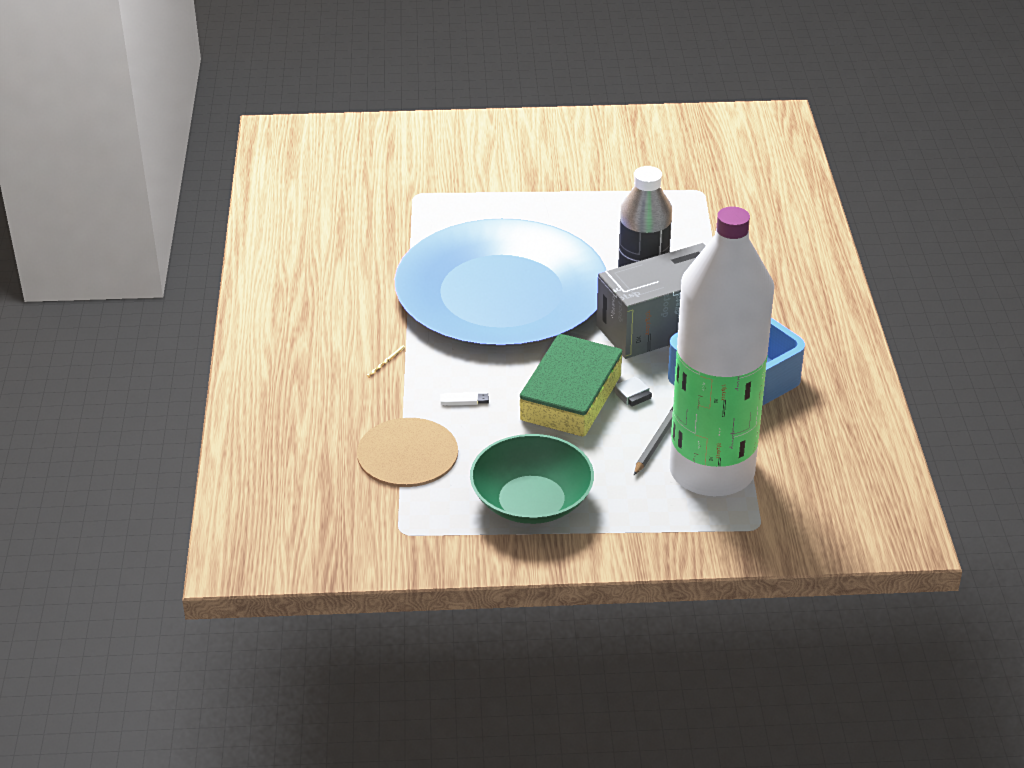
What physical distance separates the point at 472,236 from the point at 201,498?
1.687 ft

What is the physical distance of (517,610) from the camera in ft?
9.233

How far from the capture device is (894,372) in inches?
81.05

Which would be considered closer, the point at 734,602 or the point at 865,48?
the point at 734,602

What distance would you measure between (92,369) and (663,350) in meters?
1.472

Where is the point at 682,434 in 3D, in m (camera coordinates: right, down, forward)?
(0.169, 0.050, 1.878)

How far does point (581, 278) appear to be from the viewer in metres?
2.175

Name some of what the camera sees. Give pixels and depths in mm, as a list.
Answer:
- box [643, 301]: 2038 mm
- coaster [407, 452]: 1953 mm

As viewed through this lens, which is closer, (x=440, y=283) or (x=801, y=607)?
(x=440, y=283)

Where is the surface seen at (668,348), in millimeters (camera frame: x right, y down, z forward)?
(173, -39, 2092)

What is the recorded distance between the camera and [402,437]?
6.467 ft

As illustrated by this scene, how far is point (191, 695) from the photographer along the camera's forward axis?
268.8 centimetres

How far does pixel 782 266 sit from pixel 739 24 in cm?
210.4

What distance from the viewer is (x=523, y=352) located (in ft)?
6.849

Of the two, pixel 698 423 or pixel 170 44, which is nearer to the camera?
pixel 698 423

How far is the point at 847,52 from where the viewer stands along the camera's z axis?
4.102m

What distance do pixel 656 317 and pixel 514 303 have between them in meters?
0.180

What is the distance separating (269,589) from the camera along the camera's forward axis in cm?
180.7
